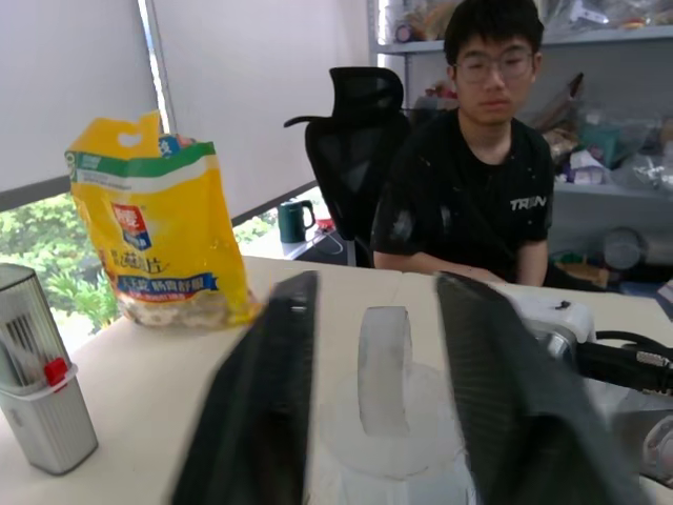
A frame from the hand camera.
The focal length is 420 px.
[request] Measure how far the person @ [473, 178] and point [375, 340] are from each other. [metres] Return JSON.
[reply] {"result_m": 0.856}
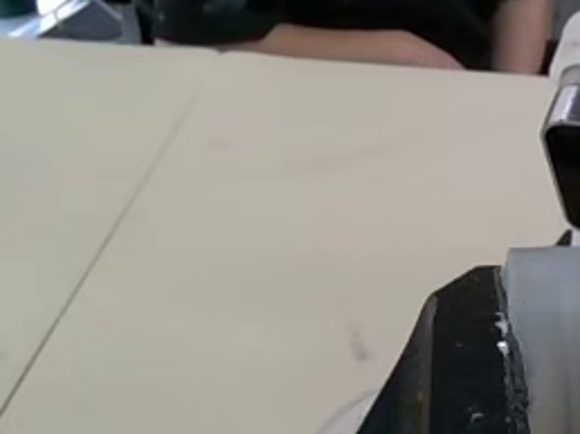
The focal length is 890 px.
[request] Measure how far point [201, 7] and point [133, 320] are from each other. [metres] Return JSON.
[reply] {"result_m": 0.536}
